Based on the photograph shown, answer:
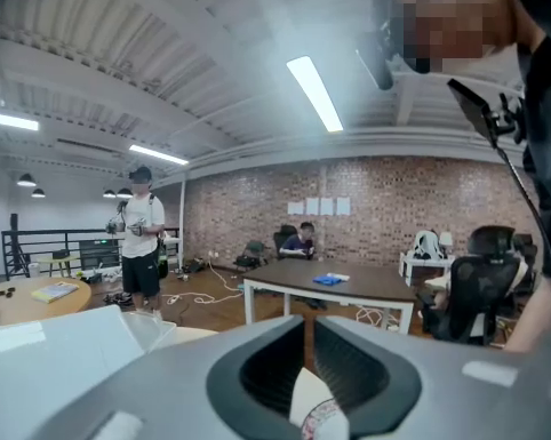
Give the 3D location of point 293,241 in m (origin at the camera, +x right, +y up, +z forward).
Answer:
(0.252, -0.312, 2.469)

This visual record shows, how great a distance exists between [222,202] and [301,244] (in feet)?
7.557

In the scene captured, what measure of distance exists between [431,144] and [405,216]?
130.9 cm

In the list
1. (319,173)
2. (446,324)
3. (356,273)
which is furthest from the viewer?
(319,173)

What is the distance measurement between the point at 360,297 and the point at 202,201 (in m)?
4.233

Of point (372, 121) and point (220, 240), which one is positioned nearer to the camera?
point (372, 121)

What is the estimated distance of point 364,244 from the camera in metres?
2.502

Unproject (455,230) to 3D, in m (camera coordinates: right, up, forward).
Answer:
(2.734, -0.111, 1.805)

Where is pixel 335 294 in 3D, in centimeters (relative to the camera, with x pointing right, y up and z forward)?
(33.1, -42.2, 88.2)

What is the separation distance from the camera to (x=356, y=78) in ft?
5.301

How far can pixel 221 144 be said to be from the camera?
129.09 inches

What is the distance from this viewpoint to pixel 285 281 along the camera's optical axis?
3.533 ft

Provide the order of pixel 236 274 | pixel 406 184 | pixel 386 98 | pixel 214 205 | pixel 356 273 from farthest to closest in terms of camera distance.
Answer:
pixel 214 205
pixel 236 274
pixel 406 184
pixel 386 98
pixel 356 273

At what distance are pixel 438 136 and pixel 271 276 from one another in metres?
2.837

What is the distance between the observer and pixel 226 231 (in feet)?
12.600

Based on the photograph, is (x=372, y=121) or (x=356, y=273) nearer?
(x=356, y=273)

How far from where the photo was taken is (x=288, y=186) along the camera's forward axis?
3.175m

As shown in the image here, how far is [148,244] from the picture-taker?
153.9 centimetres

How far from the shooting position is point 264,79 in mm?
1779

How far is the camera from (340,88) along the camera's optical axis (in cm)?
184.6

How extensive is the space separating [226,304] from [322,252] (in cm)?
170.8

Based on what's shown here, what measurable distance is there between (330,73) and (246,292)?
2.427 m

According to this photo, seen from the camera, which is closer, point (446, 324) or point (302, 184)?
point (446, 324)
